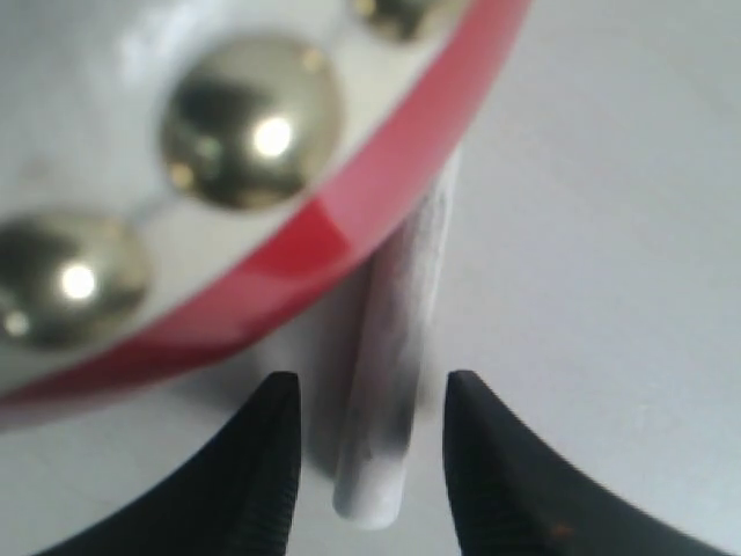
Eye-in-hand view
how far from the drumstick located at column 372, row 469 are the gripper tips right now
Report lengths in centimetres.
Around 1.3 centimetres
